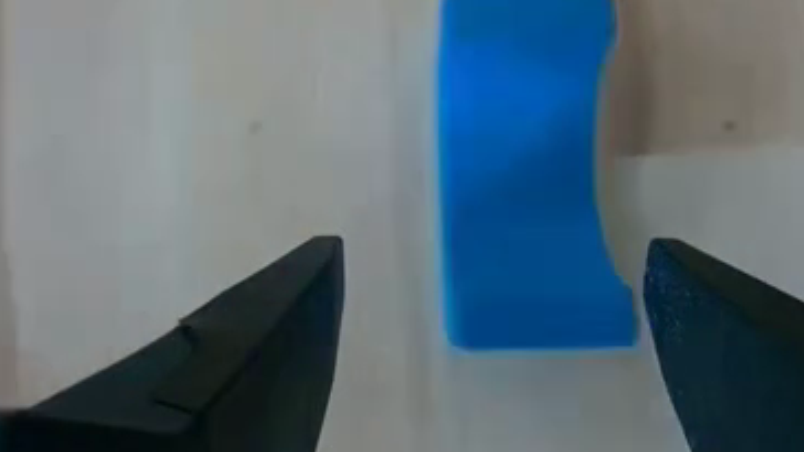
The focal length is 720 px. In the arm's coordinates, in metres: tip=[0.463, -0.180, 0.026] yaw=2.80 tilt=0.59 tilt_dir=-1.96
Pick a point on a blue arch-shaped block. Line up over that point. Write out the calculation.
Blue arch-shaped block: at (531, 166)
Where the gripper would land: (497, 282)
Error right in the image ≈ 0.007 m
Error up in the image ≈ 0.020 m
Image right, in the arm's axes = (cos(yaw), sin(yaw)) = (cos(2.80), sin(2.80)) = (-0.942, 0.335)
Image up, in the arm's axes = (-sin(yaw), cos(yaw)) = (-0.335, -0.942)
Move = error right × image right + error up × image up = 0.007 × (-0.942, 0.335) + 0.020 × (-0.335, -0.942) = (-0.013, -0.016) m
Goal = tip + move = (0.463, -0.180) + (-0.013, -0.016) = (0.450, -0.196) m
Length of the move = √((-0.013)² + (-0.016)²) = 0.021 m
Lined up to begin with (within 0.02 m)? 0.021 ≥ 0.02, so no
